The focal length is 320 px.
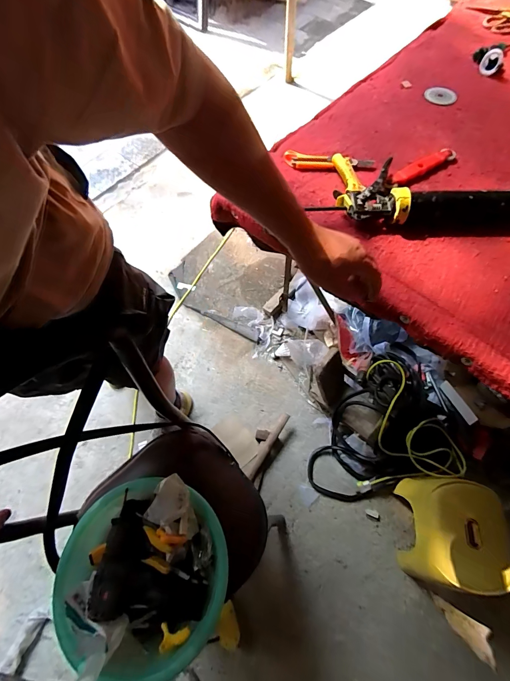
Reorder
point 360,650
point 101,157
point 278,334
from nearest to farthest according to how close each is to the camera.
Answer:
point 360,650, point 278,334, point 101,157

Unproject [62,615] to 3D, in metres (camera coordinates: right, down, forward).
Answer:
(-0.329, 0.469, 0.576)

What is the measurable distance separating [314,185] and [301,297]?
791mm

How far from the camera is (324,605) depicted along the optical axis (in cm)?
104.1

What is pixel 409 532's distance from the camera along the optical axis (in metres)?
1.11

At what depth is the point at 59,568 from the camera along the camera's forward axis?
0.64 meters

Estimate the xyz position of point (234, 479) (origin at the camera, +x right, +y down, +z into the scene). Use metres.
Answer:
(-0.048, 0.329, 0.774)

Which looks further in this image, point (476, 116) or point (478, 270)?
point (476, 116)

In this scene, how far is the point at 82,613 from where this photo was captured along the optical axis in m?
0.58

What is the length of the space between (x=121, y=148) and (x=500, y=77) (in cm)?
208.8

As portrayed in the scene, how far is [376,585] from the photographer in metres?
1.05

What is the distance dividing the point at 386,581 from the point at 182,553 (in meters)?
0.82

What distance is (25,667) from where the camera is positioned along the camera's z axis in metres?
0.99

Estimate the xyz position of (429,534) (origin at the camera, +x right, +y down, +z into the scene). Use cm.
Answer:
(51.4, 56.6, 94.7)

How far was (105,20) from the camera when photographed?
0.18 meters

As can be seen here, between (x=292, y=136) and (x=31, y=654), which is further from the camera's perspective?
(x=31, y=654)

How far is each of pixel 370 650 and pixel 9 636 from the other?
1083 mm

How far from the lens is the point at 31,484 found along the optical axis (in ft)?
4.03

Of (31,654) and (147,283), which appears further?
(31,654)

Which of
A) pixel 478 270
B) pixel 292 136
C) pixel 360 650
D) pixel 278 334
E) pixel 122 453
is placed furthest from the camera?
pixel 278 334

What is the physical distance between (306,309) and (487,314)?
919mm

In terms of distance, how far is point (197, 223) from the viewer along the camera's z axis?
1.68 m

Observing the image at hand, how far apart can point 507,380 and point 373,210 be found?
0.36 metres
